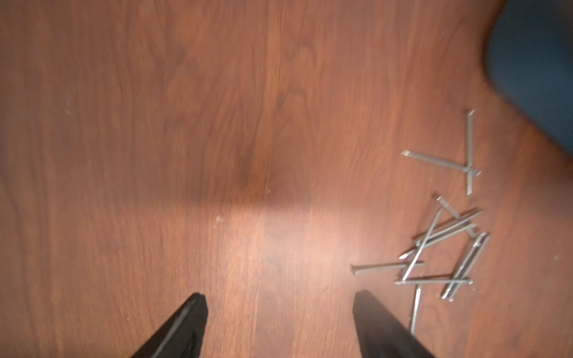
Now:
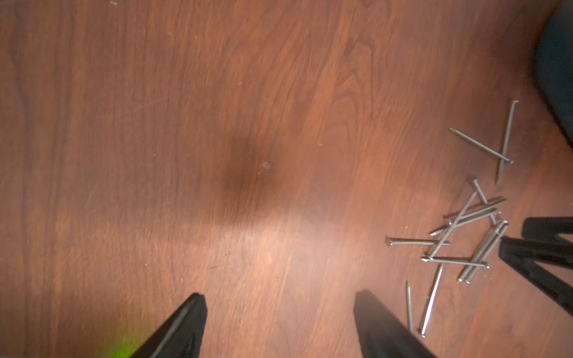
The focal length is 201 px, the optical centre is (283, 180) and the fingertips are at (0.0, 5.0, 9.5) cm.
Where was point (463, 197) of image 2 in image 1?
[430, 216]
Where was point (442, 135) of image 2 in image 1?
[395, 159]
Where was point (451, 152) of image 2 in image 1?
[408, 174]
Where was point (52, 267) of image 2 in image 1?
[53, 329]
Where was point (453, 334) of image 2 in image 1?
[446, 352]
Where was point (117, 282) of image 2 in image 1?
[106, 336]
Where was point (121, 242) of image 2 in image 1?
[104, 302]
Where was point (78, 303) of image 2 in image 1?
[77, 356]
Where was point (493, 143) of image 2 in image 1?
[455, 156]
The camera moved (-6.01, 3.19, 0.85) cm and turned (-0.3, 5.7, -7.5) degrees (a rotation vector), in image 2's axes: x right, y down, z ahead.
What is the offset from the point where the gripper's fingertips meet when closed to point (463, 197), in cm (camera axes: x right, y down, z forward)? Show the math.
In image 1: (430, 216)
Lens distortion: small
Corrected for the turn = (430, 216) rotated by (0.3, -5.7, 7.5) degrees = (396, 229)
Disparity in x = 396 - 463 = -67 px
Pixels from centre = 396 - 283 = 113 px
Depth = (focal length · move right - pixels from centre · move ahead) / disparity = (201 · (-6.01) - 113 · 0.85) / (-67) = (-1208.01 - 96.05) / (-67) = -1304.06 / (-67) = 19.5 cm
Right of the camera = (x - centre x) · depth / focal length = (463 - 283) · 19.5 / 201 = 17.5 cm
Down from the camera = (y - centre y) · depth / focal length = (197 - 180) · 19.5 / 201 = 1.6 cm
From the fingertips = (right, down, depth) - fingertips = (17.5, 1.6, 19.5) - (0.0, 5.0, 9.5) = (17.5, -3.4, 10.0) cm
Between the fingers? no
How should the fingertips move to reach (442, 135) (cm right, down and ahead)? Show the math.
In image 1: (395, 159)
Lens distortion: small
Corrected for the turn = (395, 159) rotated by (0.3, -5.7, 7.5) degrees = (372, 172)
Disparity in x = 372 - 442 = -70 px
Pixels from centre = 372 - 283 = 89 px
Depth = (focal length · move right - pixels from centre · move ahead) / disparity = (201 · (-6.01) - 89 · 0.85) / (-70) = (-1208.01 - 75.65) / (-70) = -1283.66 / (-70) = 18.3 cm
Right of the camera ≈ 14.5 cm
Down from the camera ≈ -3.8 cm
From the fingertips = (right, down, depth) - fingertips = (14.5, -3.8, 18.3) - (0.0, 5.0, 9.5) = (14.5, -8.8, 8.8) cm
Between the fingers? no
